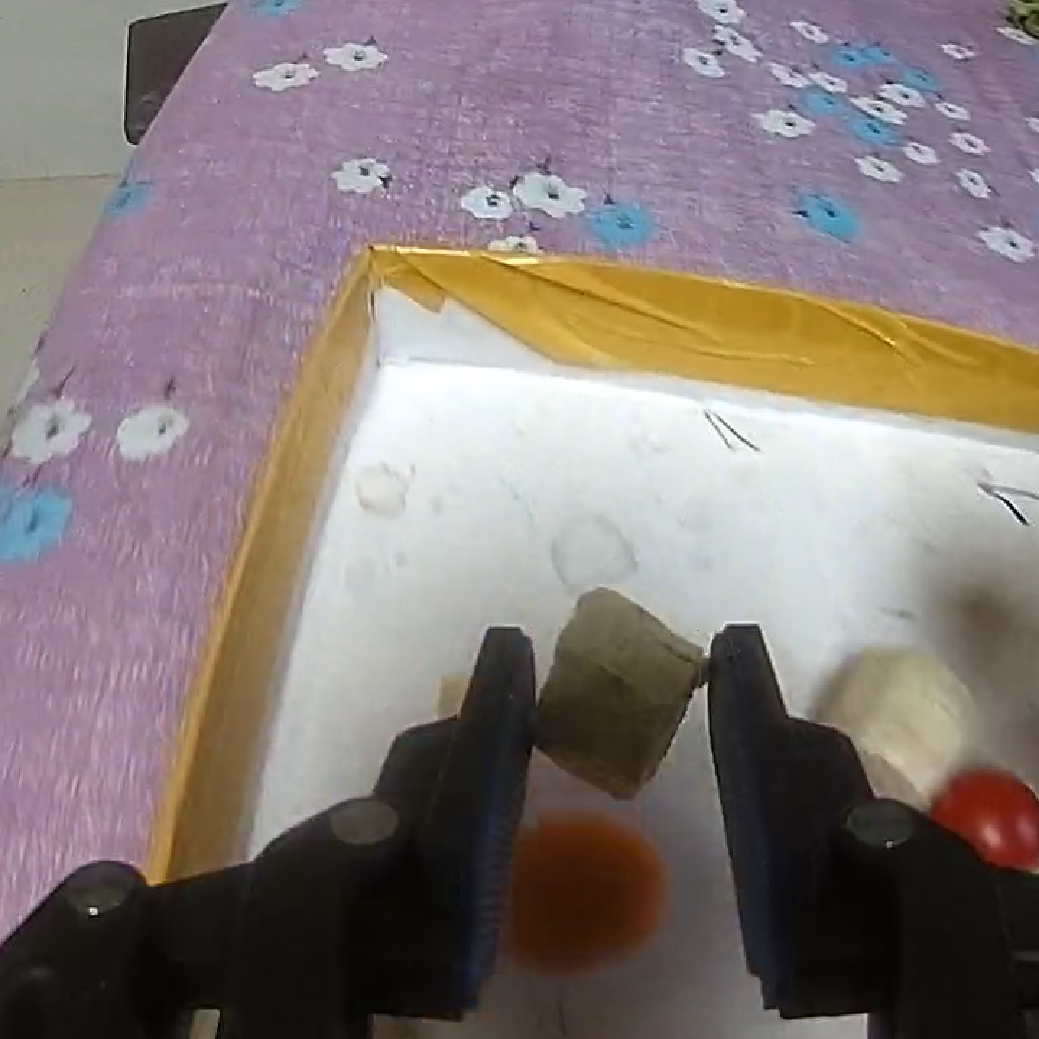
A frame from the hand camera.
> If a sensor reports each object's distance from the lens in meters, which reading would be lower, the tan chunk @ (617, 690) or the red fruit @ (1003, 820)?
the tan chunk
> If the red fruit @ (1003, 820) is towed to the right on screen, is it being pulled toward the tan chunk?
no
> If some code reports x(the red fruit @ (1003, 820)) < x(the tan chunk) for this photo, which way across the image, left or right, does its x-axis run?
left
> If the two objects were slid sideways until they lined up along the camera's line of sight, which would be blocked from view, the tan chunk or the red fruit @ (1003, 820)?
the red fruit
